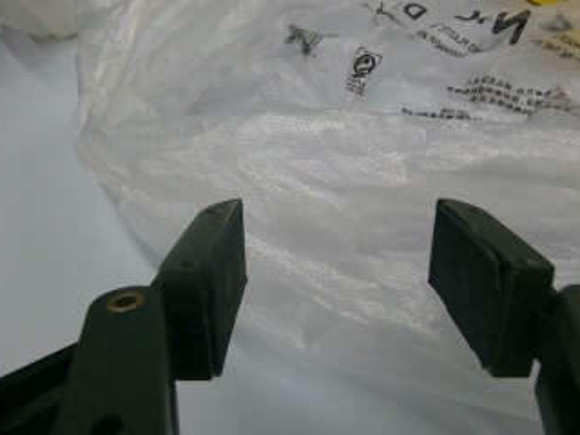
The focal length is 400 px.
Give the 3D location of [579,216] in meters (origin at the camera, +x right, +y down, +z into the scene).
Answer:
(0.078, 0.000, 0.101)

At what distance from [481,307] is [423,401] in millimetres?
64

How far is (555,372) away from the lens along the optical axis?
0.06 meters

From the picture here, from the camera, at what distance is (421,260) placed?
0.395 feet

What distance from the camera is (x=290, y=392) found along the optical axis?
13.6 centimetres

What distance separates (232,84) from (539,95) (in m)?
0.15

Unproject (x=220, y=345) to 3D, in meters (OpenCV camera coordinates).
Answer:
(-0.013, 0.025, 0.077)

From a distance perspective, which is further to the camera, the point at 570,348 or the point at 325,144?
the point at 325,144

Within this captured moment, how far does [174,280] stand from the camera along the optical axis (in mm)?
71

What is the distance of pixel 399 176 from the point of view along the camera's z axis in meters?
0.12

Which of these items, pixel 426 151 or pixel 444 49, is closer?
pixel 426 151

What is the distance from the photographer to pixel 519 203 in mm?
109

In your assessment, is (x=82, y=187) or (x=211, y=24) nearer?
(x=211, y=24)

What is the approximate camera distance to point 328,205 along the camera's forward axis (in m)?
0.13

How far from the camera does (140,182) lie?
14.5cm

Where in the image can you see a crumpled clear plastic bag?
[386, 182]

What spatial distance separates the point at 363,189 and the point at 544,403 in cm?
7.4

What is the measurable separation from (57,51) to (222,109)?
0.20 meters
